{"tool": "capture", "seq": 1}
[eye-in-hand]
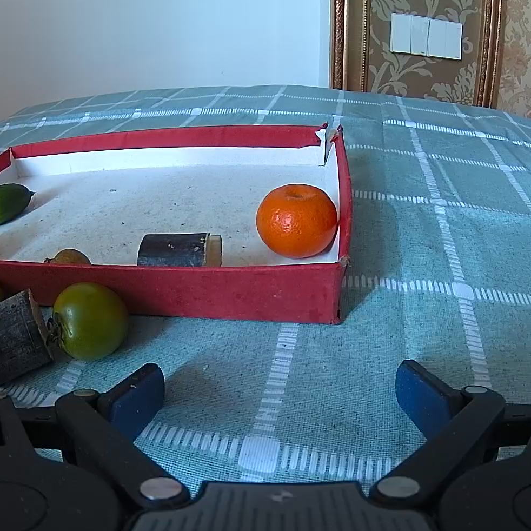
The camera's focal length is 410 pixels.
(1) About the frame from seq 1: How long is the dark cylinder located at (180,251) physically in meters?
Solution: approx. 0.040 m
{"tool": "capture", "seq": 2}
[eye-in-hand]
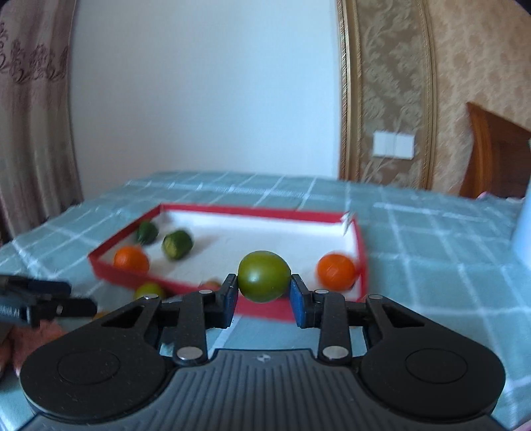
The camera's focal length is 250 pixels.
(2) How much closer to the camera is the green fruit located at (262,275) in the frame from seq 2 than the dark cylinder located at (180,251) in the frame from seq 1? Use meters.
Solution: 0.047 m
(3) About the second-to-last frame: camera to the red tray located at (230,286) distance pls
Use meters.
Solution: approx. 0.172 m
